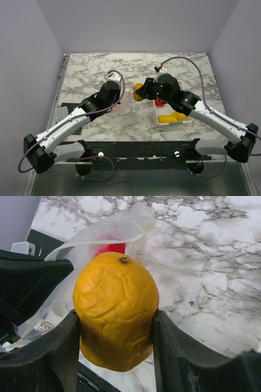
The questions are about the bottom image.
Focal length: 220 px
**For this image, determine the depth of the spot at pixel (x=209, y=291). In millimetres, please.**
About 368 millimetres.

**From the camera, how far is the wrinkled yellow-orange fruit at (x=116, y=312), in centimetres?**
About 11.8 centimetres.

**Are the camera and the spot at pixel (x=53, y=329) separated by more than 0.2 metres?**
No.

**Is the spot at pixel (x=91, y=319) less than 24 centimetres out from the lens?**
Yes.

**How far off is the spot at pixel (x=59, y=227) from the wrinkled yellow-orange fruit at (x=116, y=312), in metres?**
About 0.521 metres.

